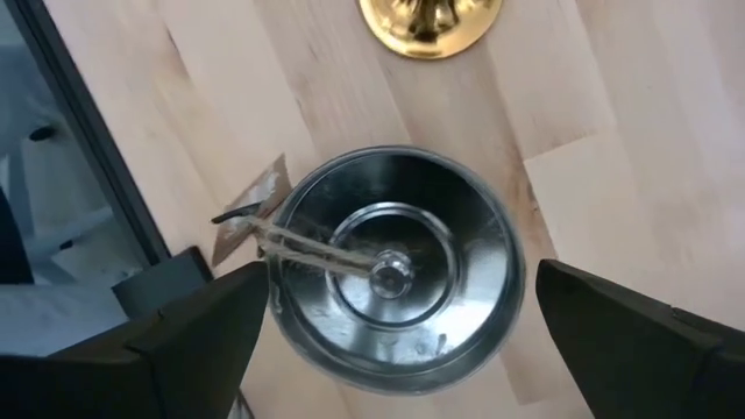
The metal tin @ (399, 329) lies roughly 2.0 centimeters from the fingertips.
